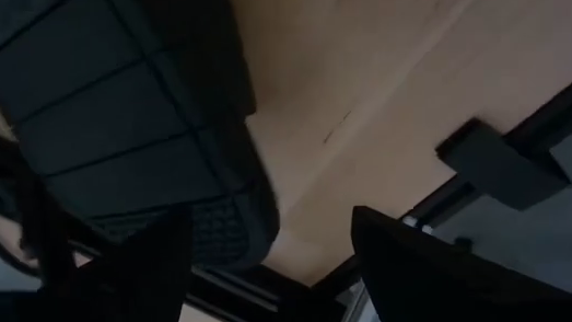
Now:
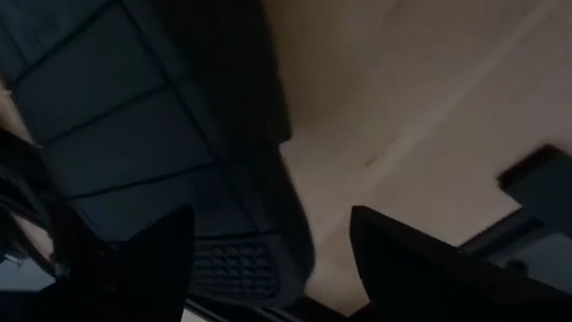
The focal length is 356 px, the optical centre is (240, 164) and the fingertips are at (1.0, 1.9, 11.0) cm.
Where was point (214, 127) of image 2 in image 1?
[188, 99]
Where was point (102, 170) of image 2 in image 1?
[77, 147]
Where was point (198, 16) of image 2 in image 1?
[171, 0]
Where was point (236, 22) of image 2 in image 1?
[205, 5]
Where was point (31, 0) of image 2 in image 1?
out of view
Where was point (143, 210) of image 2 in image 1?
[119, 185]
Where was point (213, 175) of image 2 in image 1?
[186, 141]
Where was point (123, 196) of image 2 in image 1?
[98, 172]
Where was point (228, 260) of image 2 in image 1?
[200, 224]
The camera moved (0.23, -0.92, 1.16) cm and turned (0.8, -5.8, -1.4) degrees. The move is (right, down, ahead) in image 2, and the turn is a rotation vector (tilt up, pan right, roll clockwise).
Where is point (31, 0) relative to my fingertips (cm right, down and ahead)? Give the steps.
In image 1: out of view, so can't triangulate
Depth ≈ 10.4 cm
Right of the camera = (x − centre x) × depth ÷ focal length = (31 − 240) × 10.4 ÷ 356 = -6.1 cm
Down from the camera = (y − centre y) × depth ÷ focal length = (0 − 164) × 10.4 ÷ 356 = -4.8 cm
Offset = (right, down, depth) − fingertips = (-6.1, -4.8, 10.4) − (1.0, 1.9, 11.0) = (-7.1, -6.7, -0.6) cm
Between the fingers? no
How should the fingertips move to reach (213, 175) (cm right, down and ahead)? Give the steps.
In image 1: (186, 141)
Lens distortion: small
Corrected for the turn = (186, 141) rotated by (-0.8, 5.8, 1.4) degrees = (223, 145)
Disparity in y = 145 − 175 = -30 px
Pixels from centre = 145 − 164 = -19 px
Depth = (focal length × move down − pixels from centre × move ahead) ÷ disparity = (356 × (-0.92) − (-19) × 1.16) ÷ (-30) = (-327.52 − (-22.04)) ÷ (-30) = -305.48 ÷ (-30) = 10.2 cm
Right of the camera = (x − centre x) × depth ÷ focal length = (213 − 240) × 10.2 ÷ 356 = -0.8 cm
Down from the camera = (y − centre y) × depth ÷ focal length = (175 − 164) × 10.2 ÷ 356 = 0.3 cm
Offset = (right, down, depth) − fingertips = (-0.8, 0.3, 10.2) − (1.0, 1.9, 11.0) = (-1.8, -1.6, -0.8) cm
Between the fingers? maybe
